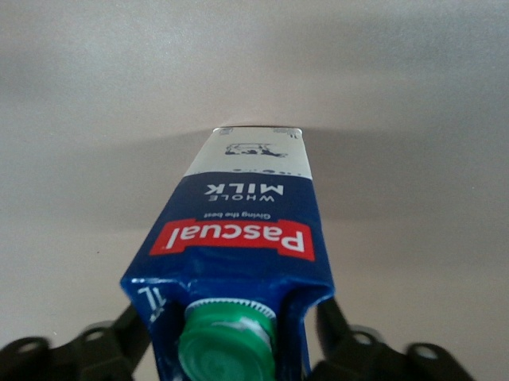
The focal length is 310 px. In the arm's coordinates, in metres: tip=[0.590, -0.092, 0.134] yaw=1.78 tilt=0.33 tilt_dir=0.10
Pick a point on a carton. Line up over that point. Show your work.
Carton: at (246, 231)
Where the gripper would land: (250, 202)
Offset right in the image ≈ 0.008 m
Offset up in the image ≈ 0.068 m (as if seen from straight overhead; perspective puts the point's pixel below the landing spot)
Image right, in the arm's axes = (cos(yaw), sin(yaw)) = (cos(1.78), sin(1.78)) = (-0.208, 0.978)
Image up, in the arm's axes = (-sin(yaw), cos(yaw)) = (-0.978, -0.208)
Move = offset right × image right + offset up × image up = 0.008 × (-0.208, 0.978) + 0.068 × (-0.978, -0.208) = (-0.068, -0.006) m
New position = tip + move = (0.590, -0.092) + (-0.068, -0.006) = (0.522, -0.098) m
Length of the move = √((-0.068)² + (-0.006)²) = 0.068 m
Lined up to begin with (within 0.02 m)? 0.068 ≥ 0.02, so no
